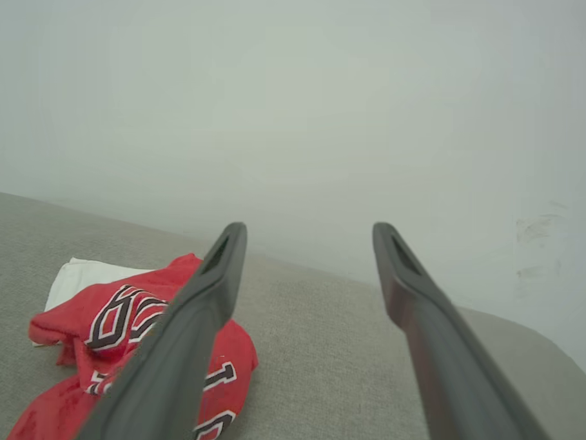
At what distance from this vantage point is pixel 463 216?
1.964ft

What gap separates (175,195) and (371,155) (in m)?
0.429

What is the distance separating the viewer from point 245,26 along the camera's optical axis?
570 mm

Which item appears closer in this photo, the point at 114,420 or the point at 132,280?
the point at 114,420

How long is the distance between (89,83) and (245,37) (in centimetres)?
35.3

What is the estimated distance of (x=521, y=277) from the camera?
2.009 ft

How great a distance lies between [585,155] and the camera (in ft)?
1.730

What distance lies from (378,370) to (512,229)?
456 mm

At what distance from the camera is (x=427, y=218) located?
613mm

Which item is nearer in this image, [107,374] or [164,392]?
[164,392]

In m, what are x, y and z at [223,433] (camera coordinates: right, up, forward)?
(-0.051, -0.157, 0.233)

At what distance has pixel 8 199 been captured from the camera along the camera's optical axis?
1.818 feet

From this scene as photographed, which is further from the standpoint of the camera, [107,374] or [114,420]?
[107,374]

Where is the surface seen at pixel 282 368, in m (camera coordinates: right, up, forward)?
(-0.009, -0.139, 0.298)

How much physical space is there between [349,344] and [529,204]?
47.7cm

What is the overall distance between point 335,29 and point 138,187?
1.716ft

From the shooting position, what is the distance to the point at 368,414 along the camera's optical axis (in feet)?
0.876

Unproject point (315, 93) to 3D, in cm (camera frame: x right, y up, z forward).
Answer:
(4.3, 23.8, 58.2)

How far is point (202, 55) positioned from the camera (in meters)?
0.600

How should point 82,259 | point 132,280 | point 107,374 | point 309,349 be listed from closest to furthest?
point 107,374
point 132,280
point 309,349
point 82,259

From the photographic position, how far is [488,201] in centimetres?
58.2

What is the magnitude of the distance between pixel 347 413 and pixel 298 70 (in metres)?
0.542

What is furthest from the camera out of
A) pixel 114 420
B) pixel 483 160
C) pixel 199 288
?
pixel 483 160
